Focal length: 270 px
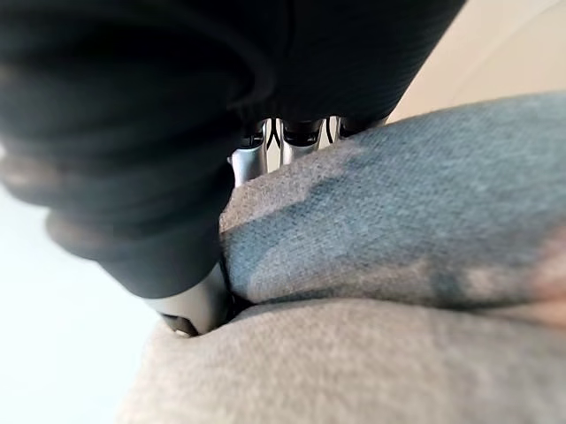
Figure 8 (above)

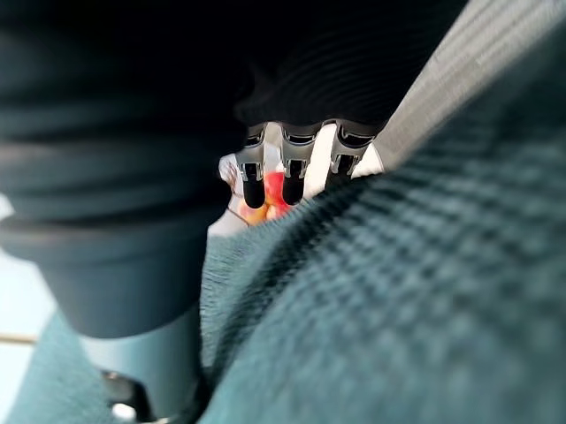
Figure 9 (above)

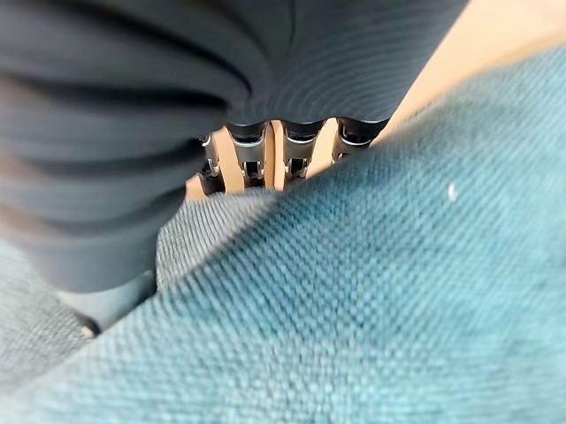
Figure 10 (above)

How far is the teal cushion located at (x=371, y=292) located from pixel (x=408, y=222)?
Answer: Roughly 0.031 metres
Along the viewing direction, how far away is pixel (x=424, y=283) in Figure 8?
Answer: Roughly 0.071 metres
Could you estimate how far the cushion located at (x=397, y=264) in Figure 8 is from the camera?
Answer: Roughly 0.071 metres
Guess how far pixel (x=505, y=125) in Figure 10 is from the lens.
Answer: Roughly 0.115 metres
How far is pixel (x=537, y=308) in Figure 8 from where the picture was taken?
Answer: Roughly 0.064 metres
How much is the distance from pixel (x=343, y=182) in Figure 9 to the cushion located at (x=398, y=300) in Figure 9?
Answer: Roughly 0.050 metres
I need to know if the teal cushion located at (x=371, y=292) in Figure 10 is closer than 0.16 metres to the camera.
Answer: Yep
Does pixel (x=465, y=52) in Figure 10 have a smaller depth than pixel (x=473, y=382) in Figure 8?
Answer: Nope
